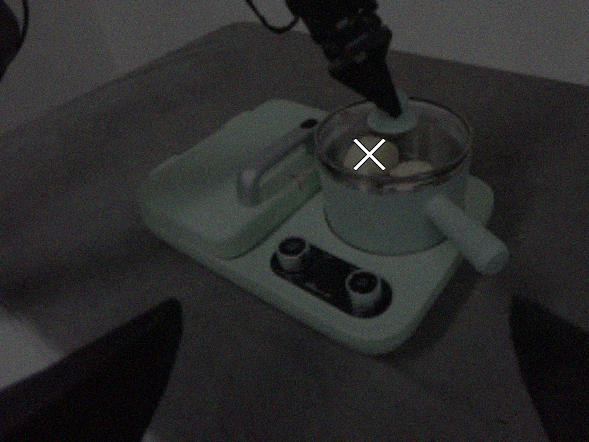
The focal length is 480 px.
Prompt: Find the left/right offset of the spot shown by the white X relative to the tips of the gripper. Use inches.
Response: right by 1.1

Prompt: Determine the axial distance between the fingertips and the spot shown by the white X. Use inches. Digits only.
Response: 14.7

